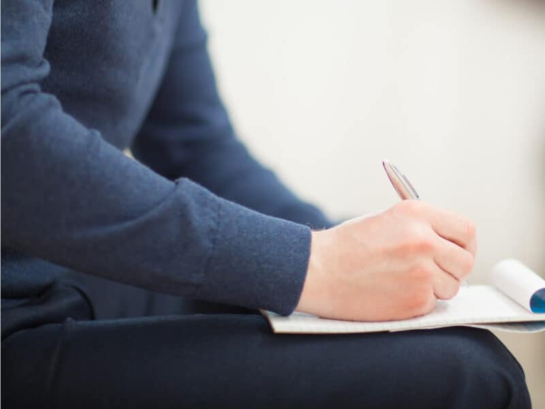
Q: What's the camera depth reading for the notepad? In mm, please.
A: The depth of the notepad is 694 mm.
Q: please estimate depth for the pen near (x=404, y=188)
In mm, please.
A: The pen near (x=404, y=188) has a depth from the camera of 717 mm.
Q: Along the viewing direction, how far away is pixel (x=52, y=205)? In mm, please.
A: From the viewpoint of this photo, pixel (x=52, y=205) is 598 mm away.
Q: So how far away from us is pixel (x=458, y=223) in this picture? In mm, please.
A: Seen from the camera, pixel (x=458, y=223) lies at a depth of 682 mm.
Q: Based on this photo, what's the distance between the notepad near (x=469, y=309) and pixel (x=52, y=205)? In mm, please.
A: The distance separating the notepad near (x=469, y=309) and pixel (x=52, y=205) is roughly 275 mm.
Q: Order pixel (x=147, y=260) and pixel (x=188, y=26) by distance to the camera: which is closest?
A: Comparing pixel (x=147, y=260) and pixel (x=188, y=26), the smaller distance from the camera belongs to pixel (x=147, y=260).
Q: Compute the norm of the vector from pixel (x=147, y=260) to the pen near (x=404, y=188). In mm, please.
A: The segment joining pixel (x=147, y=260) and the pen near (x=404, y=188) has a length of 190 mm.
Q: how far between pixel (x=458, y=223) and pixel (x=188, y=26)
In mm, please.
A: The Euclidean distance from pixel (x=458, y=223) to pixel (x=188, y=26) measures 387 mm.
